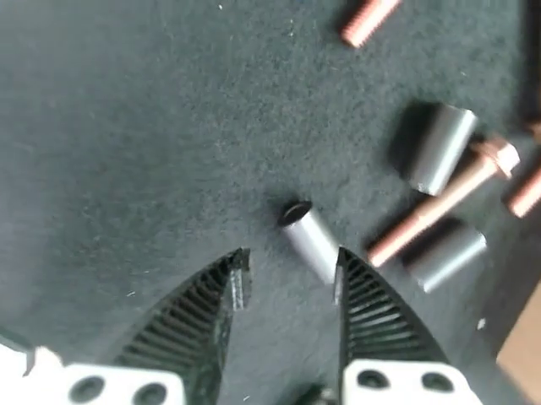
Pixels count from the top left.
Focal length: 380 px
**Tell me the distance from the camera to the copper bolt at pixel column 439, row 198.**
roughly 0.173 m

**Which is farther from the spot the photo was taken from, the spot at pixel column 193, row 65 or the spot at pixel column 90, row 386?**
the spot at pixel column 193, row 65

**distance from camera to the grey sleeve at pixel column 308, row 240?**
roughly 0.166 m

**What is the distance between the camera and the spot at pixel column 328, row 311?**
roughly 0.198 m

**Find the distance between the spot at pixel column 210, row 184 and the camera.**
roughly 0.165 m

